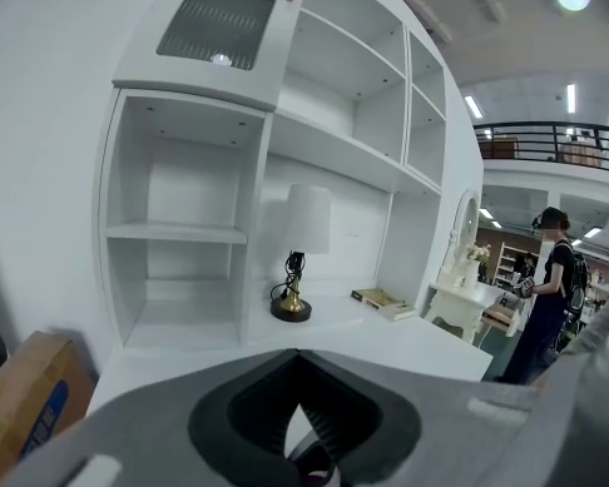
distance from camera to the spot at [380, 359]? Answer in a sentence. In this image, the depth of the spot at [380, 359] is roughly 0.410 m.
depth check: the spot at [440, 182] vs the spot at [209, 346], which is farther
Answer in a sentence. Between the spot at [440, 182] and the spot at [209, 346], the more distant from the lens is the spot at [440, 182].
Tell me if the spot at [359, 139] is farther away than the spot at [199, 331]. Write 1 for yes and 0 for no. 1
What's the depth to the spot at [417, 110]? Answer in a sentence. From the viewpoint of this photo, the spot at [417, 110] is 0.601 m away.
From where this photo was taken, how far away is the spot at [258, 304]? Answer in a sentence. The camera is separated from the spot at [258, 304] by 0.572 m.
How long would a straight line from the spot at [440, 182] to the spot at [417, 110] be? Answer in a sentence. The distance of the spot at [440, 182] from the spot at [417, 110] is about 0.294 m.
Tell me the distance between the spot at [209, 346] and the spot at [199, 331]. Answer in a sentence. distance from the spot at [209, 346] to the spot at [199, 331] is roughly 0.059 m
